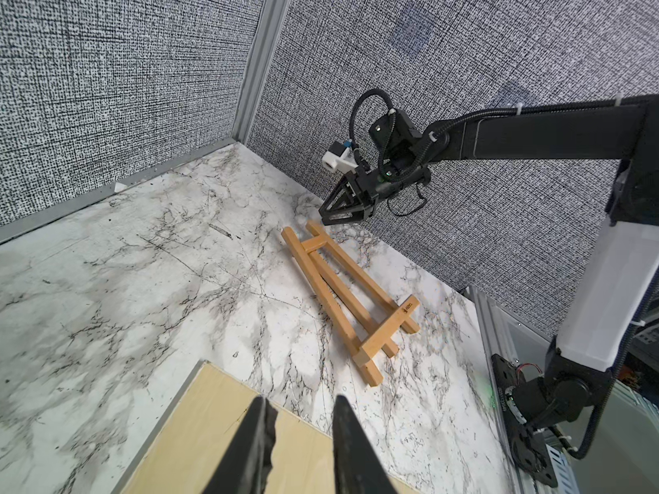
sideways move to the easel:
right: 4.8 cm
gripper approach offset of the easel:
34.7 cm
